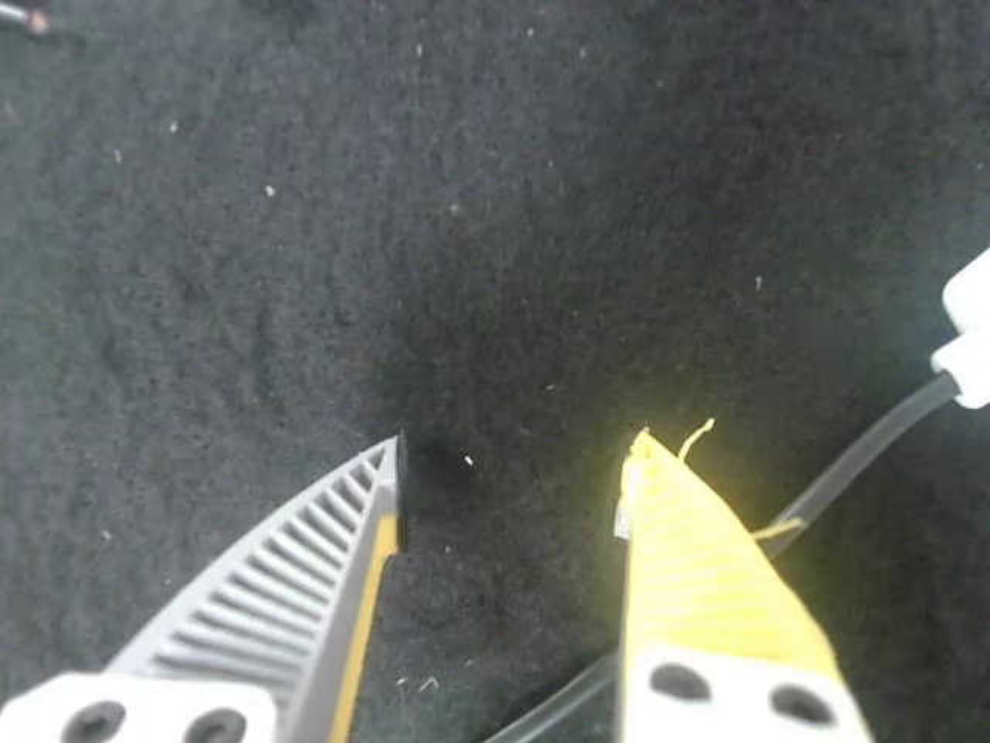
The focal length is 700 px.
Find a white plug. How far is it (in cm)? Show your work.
Location: (964, 359)
Opposite edges: (960, 271), (960, 403)
Size in pixels = 403 - 271 = 132 px
Actual size ≈ 2.3 cm
Distance = focal length * actual size / size in pixels = 700 * 2.3 / 132 = 12.2 cm
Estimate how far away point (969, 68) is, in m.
0.12
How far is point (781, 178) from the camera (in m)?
0.12
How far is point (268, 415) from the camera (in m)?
0.12
